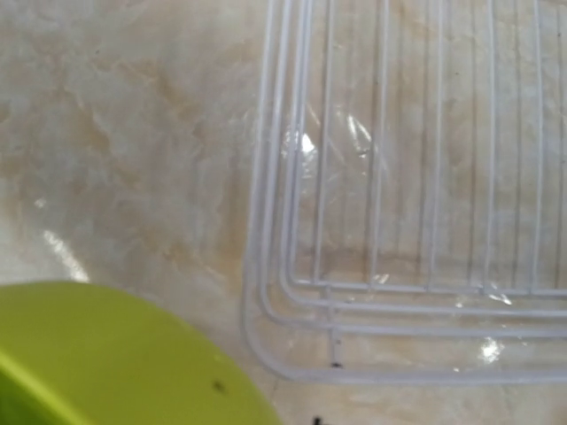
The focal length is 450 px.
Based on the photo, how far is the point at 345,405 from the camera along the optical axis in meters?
0.249

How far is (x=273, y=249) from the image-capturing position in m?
0.253

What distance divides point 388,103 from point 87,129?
17.9 cm

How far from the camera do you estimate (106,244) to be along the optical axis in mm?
255

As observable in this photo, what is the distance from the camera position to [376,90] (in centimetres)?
25.4

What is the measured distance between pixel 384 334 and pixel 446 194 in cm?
8.8

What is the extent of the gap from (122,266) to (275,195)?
98 millimetres

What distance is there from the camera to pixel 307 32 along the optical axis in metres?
0.256

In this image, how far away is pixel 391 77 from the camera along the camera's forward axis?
254 mm

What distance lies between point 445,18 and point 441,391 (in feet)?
0.739

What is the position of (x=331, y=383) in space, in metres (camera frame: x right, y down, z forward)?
(0.030, 0.098, 0.249)

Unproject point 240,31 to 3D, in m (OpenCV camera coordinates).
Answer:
(-0.023, -0.108, 0.257)

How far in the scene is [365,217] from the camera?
25.2 cm

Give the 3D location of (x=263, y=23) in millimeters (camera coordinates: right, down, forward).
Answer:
(-9, -113, 257)

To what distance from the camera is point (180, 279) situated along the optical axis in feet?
0.830

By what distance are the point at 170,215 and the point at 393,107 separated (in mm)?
143

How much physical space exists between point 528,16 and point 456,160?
4.36 inches

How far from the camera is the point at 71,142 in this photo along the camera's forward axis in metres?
0.257
